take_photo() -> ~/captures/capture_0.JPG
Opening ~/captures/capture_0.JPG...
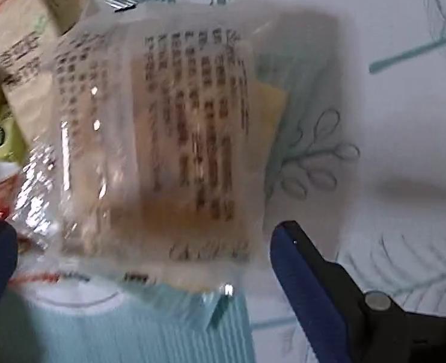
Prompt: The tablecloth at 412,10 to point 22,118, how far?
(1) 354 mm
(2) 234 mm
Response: (2)

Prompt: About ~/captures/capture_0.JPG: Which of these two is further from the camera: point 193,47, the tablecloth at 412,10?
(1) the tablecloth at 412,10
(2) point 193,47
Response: (1)

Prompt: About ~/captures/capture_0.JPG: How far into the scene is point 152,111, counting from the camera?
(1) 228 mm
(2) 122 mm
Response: (2)

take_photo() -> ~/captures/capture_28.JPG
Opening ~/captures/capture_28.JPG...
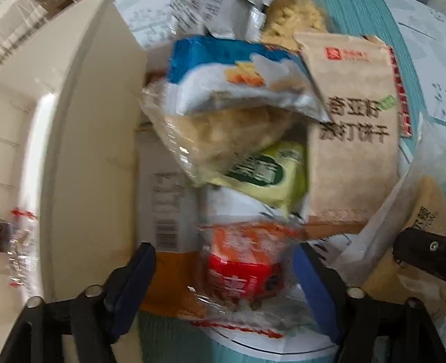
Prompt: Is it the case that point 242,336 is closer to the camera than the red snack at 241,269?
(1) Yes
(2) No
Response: (2)

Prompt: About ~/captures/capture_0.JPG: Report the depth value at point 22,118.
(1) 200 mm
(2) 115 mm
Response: (1)

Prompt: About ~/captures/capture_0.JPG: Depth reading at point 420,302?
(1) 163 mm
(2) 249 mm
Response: (1)

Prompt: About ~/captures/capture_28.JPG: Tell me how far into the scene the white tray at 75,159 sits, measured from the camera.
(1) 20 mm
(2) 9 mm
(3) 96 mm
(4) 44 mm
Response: (3)

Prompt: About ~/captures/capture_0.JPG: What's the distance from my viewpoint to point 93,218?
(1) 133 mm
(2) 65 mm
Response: (1)

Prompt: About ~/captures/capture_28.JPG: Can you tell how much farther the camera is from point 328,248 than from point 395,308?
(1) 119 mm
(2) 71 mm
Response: (2)

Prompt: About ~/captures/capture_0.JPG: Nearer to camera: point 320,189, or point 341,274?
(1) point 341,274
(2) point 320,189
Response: (1)

